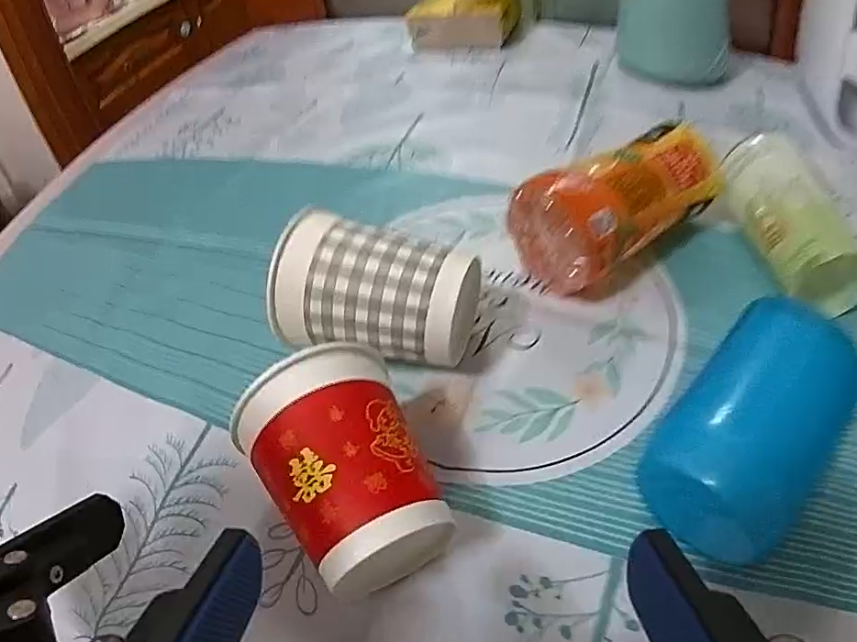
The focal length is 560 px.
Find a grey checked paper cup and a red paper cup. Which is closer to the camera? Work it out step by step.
Grey checked paper cup: at (342, 280), depth ≈ 23.8 cm
Red paper cup: at (322, 433), depth ≈ 19.0 cm
Comparison: 19.0 < 23.8
Answer: red paper cup
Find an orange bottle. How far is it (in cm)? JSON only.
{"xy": [577, 222], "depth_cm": 25.2}
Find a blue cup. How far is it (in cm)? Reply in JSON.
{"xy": [729, 470], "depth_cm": 17.3}
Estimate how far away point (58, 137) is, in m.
1.010
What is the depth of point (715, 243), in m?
0.312
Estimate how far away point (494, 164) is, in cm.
37.9
